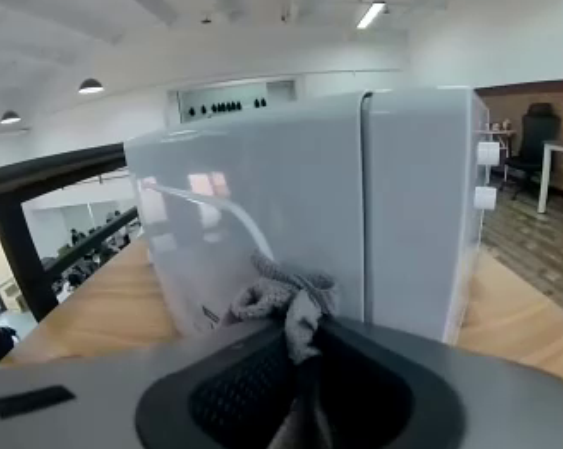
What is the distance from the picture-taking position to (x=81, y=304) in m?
0.43

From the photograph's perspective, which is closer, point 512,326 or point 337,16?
point 512,326

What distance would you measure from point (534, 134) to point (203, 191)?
384.9cm

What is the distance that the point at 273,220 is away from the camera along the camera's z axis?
112mm

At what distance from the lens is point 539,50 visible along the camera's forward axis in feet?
5.71

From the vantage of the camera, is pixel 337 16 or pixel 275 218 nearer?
pixel 275 218

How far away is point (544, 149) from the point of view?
1761 millimetres

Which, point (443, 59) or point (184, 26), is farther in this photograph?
point (184, 26)

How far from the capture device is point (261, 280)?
11.7 centimetres

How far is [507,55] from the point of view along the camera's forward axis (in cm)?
222.9

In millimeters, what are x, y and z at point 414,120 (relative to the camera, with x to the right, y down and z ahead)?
(35, -27, 60)

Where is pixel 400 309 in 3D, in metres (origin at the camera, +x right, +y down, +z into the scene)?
(0.041, 0.030, 0.084)

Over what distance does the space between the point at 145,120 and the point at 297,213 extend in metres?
6.09

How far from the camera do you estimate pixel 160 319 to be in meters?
0.38

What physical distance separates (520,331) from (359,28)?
575.0cm

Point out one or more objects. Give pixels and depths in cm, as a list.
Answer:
- grey cloth (282, 307): 10.8 cm

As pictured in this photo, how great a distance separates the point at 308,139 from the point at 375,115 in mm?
26

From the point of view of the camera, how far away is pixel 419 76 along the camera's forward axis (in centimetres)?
428.6
